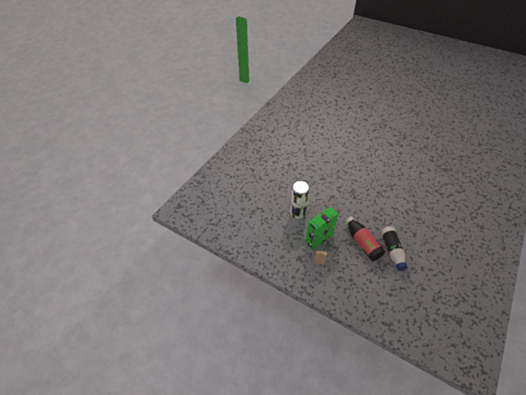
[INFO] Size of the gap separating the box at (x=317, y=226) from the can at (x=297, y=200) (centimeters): 7.6 centimeters
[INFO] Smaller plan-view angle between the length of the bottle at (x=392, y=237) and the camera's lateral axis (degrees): 85 deg
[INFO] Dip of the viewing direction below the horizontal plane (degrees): 50 deg
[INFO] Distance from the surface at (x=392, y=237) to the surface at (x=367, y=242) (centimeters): 8.4 centimeters
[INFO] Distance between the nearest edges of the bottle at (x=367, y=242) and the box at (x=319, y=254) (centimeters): 11.8 centimeters
